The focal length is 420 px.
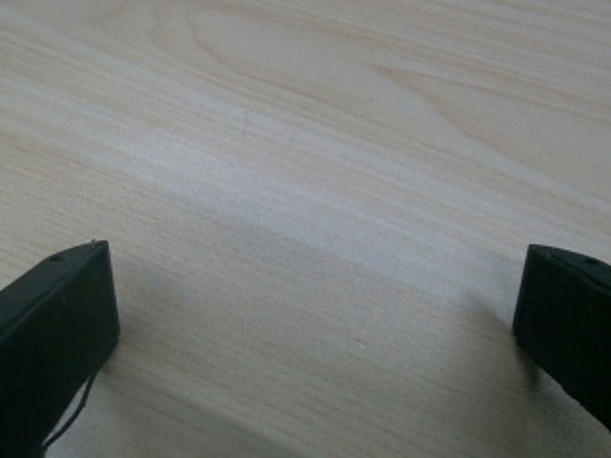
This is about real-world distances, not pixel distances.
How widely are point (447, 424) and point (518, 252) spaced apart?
0.047m

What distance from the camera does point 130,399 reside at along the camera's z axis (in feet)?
0.284

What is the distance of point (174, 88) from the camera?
128 millimetres

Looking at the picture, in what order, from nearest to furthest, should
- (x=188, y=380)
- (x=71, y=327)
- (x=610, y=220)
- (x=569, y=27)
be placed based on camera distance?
1. (x=71, y=327)
2. (x=188, y=380)
3. (x=610, y=220)
4. (x=569, y=27)

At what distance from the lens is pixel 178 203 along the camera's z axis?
109 millimetres

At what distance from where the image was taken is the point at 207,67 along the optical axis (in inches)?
5.23

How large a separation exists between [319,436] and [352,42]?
121 millimetres

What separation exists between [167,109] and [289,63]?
0.042 metres

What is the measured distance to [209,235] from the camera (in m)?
0.105

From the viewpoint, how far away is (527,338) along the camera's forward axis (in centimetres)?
9.0

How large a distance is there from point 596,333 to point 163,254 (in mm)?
89

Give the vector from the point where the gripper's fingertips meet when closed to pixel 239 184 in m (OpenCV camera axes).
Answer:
(-0.019, -0.019, 0.000)

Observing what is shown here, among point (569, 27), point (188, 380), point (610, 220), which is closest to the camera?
point (188, 380)

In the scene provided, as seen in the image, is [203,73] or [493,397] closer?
[493,397]

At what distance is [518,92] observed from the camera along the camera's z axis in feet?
0.443

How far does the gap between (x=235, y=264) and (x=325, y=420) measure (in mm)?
41

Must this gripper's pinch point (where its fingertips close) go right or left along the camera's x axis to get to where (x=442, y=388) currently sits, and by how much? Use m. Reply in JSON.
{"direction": "right", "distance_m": 0.028}

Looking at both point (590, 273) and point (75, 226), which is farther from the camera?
point (75, 226)

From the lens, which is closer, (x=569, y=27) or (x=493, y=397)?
(x=493, y=397)

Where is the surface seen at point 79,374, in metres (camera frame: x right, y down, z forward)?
(-0.038, 0.025, 0.068)

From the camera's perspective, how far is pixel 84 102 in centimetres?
12.4

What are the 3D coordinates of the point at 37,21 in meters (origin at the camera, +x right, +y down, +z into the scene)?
(-0.095, -0.073, 0.139)

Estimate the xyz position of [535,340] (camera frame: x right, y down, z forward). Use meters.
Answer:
(0.045, 0.022, 0.084)

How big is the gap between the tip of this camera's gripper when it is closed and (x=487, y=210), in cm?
4.9

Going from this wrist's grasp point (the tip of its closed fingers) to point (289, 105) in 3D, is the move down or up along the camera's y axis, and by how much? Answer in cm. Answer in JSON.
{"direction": "up", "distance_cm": 4.4}

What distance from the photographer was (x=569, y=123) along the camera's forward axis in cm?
13.0

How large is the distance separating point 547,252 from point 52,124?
0.131 metres
